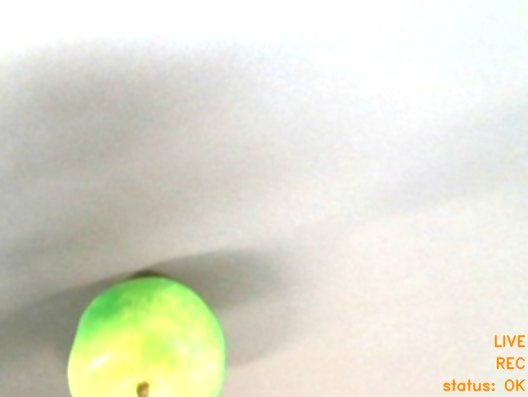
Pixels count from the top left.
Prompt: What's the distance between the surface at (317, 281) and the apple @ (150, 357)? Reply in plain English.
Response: Straight-line distance, the surface at (317, 281) to the apple @ (150, 357): 114 millimeters.

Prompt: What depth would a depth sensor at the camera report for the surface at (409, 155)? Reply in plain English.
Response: The depth at the surface at (409, 155) is 304 millimeters.

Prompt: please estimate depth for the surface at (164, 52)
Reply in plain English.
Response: Looking through the camera, the surface at (164, 52) is about 267 millimeters away.

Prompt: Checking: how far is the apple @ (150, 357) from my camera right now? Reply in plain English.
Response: Looking through the camera, the apple @ (150, 357) is about 245 millimeters away.

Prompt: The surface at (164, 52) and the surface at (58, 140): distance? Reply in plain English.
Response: Straight-line distance, the surface at (164, 52) to the surface at (58, 140): 68 millimeters.

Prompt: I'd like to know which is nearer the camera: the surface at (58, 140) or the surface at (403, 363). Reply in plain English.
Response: Of the surface at (58, 140) and the surface at (403, 363), the one in front from the camera's view is the surface at (58, 140).

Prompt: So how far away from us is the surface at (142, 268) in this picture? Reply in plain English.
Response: From where the picture was taken, the surface at (142, 268) is about 298 millimeters away.

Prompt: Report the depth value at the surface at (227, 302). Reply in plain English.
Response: The range from the camera to the surface at (227, 302) is 313 millimeters.

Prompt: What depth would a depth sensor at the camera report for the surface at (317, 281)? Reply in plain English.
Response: The surface at (317, 281) sits 318 millimeters from the camera.

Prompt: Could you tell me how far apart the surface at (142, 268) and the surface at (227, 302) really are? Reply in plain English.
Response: Between the surface at (142, 268) and the surface at (227, 302), the distance is 53 millimeters.

